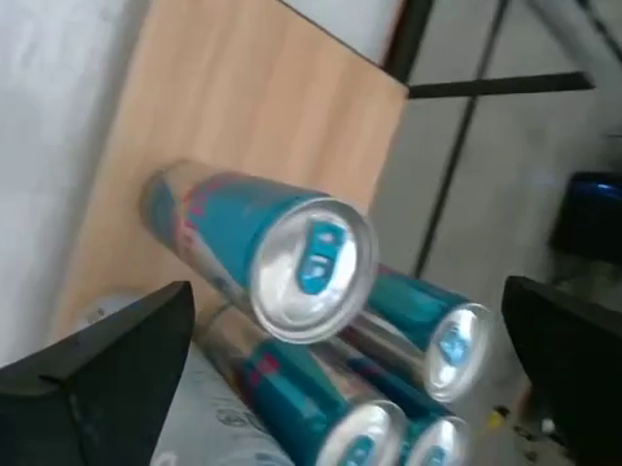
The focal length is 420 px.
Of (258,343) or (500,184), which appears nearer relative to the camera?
(258,343)

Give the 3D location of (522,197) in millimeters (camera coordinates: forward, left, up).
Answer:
(2210, -1109, 187)

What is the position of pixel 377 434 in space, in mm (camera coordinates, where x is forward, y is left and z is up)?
(199, -32, -96)

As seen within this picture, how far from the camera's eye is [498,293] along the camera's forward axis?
2.28 m

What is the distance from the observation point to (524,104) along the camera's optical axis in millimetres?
2036

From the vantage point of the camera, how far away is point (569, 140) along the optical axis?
2.38 metres

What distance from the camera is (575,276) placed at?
2.75 meters

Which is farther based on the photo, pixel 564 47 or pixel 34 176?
pixel 564 47

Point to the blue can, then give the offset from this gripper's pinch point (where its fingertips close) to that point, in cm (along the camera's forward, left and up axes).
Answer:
[267, 253], offset (3.4, 2.4, 1.2)

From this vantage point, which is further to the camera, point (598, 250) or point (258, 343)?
point (598, 250)

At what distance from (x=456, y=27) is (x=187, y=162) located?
1.73 metres

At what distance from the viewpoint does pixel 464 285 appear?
6.794ft

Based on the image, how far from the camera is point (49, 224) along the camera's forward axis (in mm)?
253

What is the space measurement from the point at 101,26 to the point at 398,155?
145.1cm

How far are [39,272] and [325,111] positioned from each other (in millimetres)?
212

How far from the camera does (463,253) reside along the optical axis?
2003 mm

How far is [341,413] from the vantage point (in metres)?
0.19

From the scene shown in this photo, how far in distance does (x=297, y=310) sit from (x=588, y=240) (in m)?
2.85
